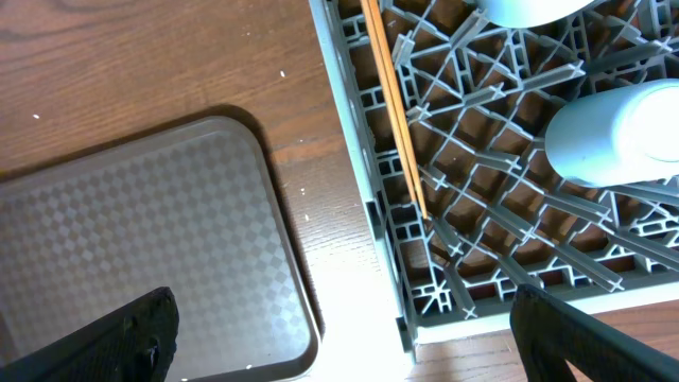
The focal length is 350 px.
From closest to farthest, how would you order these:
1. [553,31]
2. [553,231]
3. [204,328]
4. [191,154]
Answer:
[553,31]
[553,231]
[191,154]
[204,328]

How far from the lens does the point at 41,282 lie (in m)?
0.420

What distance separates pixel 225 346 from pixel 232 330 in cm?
2.4

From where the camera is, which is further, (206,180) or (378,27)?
(206,180)

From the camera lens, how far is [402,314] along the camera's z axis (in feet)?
0.885

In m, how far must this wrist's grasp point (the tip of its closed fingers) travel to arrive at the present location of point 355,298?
0.295

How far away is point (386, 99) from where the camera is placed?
12.38 inches

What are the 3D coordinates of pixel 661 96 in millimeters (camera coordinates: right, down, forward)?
(186, -53, 195)

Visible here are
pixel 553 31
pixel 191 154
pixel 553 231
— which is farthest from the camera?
pixel 191 154

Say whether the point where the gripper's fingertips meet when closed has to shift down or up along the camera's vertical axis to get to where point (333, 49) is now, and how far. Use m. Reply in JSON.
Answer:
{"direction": "up", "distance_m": 0.134}

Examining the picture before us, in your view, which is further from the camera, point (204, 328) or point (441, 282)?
point (204, 328)

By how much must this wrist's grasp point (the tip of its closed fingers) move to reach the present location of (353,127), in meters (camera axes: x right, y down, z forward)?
(0.013, -0.079, 0.154)

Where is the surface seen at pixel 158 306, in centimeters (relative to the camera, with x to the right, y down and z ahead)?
(-4.6, 3.0, 8.8)

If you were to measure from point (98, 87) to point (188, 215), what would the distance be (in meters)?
0.171

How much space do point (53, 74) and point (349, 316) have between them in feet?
1.392

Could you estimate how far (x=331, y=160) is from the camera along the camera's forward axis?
35.6cm

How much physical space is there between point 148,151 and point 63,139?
0.350 feet

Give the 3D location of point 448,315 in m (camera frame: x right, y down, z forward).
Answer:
(0.113, 0.127, 0.346)

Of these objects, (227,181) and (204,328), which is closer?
(227,181)

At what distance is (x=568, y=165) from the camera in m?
0.258

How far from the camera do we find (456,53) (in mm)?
310

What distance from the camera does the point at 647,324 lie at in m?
0.341

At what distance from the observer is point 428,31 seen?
11.94 inches

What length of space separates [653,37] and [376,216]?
11.09 inches

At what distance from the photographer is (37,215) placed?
16.02 inches

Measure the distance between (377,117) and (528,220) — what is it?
17.9 cm

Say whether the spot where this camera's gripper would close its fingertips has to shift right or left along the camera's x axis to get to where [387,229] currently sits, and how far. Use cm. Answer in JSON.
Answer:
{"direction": "right", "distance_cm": 4.3}
